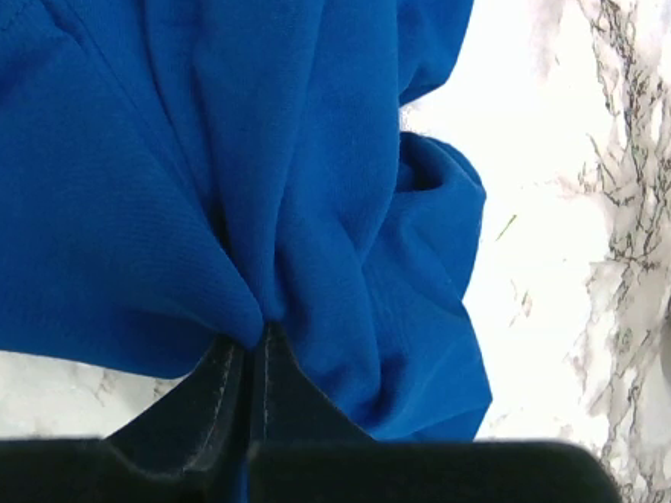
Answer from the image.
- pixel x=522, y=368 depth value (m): 0.28
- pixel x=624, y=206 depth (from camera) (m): 0.27
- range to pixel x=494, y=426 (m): 0.29
